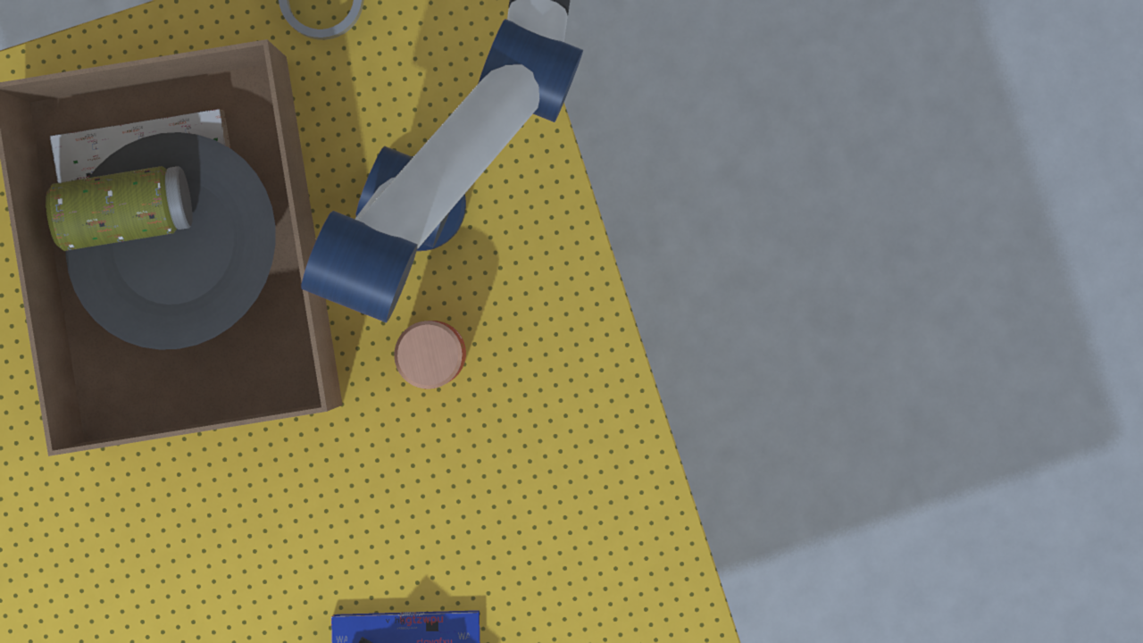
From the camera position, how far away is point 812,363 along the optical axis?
11.876 ft

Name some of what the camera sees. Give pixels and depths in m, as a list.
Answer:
- can [429,354]: 2.563 m

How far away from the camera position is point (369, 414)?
8.771ft

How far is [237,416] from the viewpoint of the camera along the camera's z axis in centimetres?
267.0

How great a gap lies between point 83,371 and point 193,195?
243 millimetres

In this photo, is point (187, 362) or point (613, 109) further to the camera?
point (613, 109)

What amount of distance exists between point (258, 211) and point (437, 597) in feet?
1.579

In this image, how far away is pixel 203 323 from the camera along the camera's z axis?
258.9 cm

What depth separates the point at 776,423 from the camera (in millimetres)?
3620

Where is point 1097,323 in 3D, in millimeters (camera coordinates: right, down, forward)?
(807, 3, 3620)

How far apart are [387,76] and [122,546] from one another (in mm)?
611

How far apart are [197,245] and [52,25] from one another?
44.82 inches

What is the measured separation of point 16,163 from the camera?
8.373 ft

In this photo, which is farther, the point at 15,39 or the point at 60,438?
the point at 15,39

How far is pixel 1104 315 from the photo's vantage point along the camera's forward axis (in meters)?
3.620

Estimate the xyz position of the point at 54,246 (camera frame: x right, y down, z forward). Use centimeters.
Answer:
(-58.5, -8.5, 266.9)

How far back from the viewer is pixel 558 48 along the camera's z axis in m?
2.426

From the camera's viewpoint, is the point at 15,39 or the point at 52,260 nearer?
the point at 52,260
